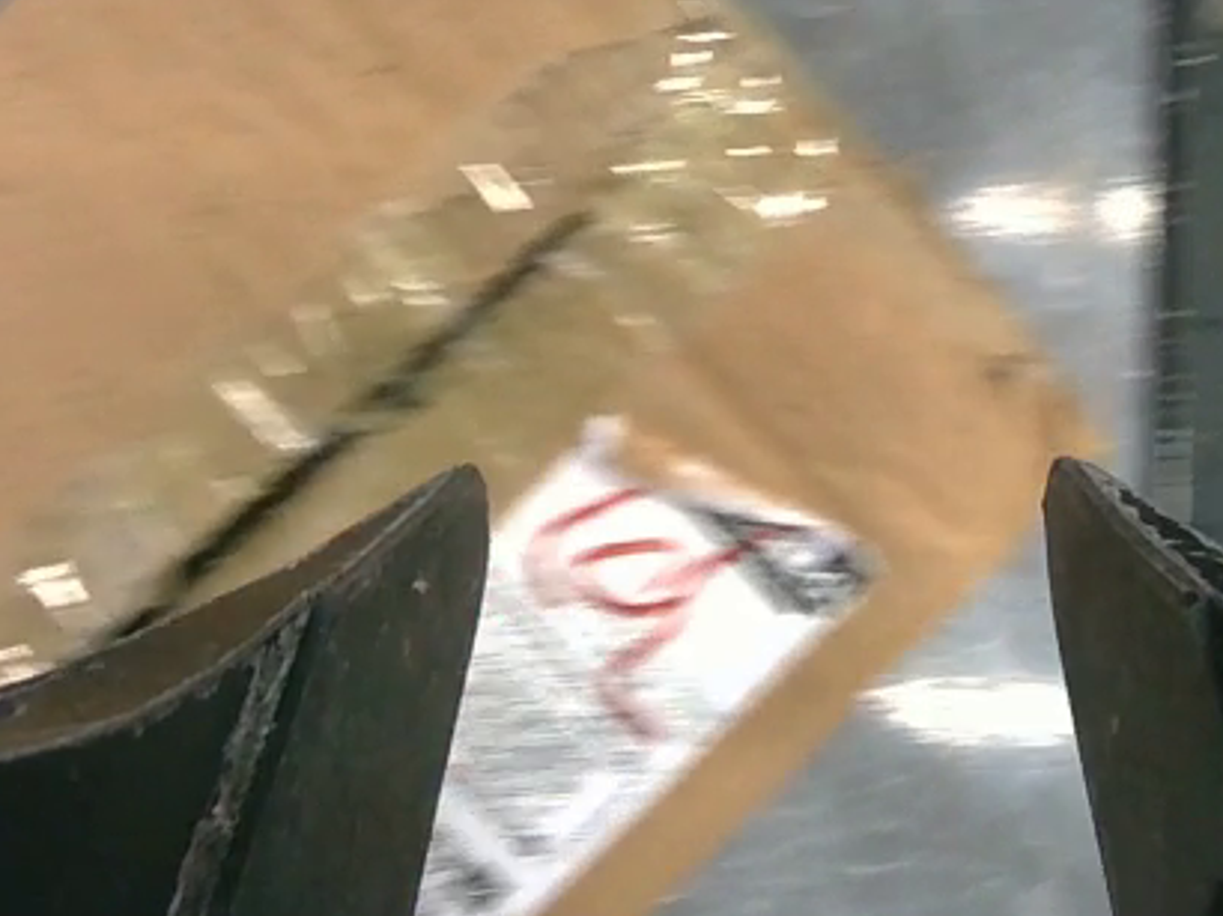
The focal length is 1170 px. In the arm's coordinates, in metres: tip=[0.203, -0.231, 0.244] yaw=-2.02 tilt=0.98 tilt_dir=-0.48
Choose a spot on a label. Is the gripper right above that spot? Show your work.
Label: pixel (645, 607)
Spot straight below the gripper: (757, 484)
Gap right in the image ~ -0.019 m
Gap up in the image ~ -0.020 m
Image right, in the arm's axes = (cos(yaw), sin(yaw)) = (cos(-2.02), sin(-2.02)) = (-0.434, -0.901)
Image up, in the arm's axes = (-sin(yaw), cos(yaw)) = (0.901, -0.434)
Move = gap right * image right + gap up * image up = -0.019 * (-0.434, -0.901) + (-0.020) * (0.901, -0.434) = (-0.010, 0.026) m
New position = tip + move = (0.203, -0.231) + (-0.010, 0.026) = (0.193, -0.205) m
Length of the move = sqrt((-0.010)**2 + 0.026**2) = 0.028 m
Lined up (within 0.02 m)? 0.028 >= 0.02, so no
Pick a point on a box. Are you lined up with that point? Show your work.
Box: pixel (374, 168)
Spot straight below the gripper: (757, 484)
Gap right in the image ~ -0.065 m
Gap up in the image ~ 0.054 m
Image right, in the arm's axes = (cos(yaw), sin(yaw)) = (cos(-2.02), sin(-2.02)) = (-0.434, -0.901)
Image up, in the arm's axes = (-sin(yaw), cos(yaw)) = (0.901, -0.434)
Move = gap right * image right + gap up * image up = -0.065 * (-0.434, -0.901) + 0.054 * (0.901, -0.434) = (0.077, 0.035) m
New position = tip + move = (0.203, -0.231) + (0.077, 0.035) = (0.280, -0.196) m
Length of the move = sqrt(0.077**2 + 0.035**2) = 0.085 m
Lined up (within 0.02 m)? 0.085 >= 0.02, so no
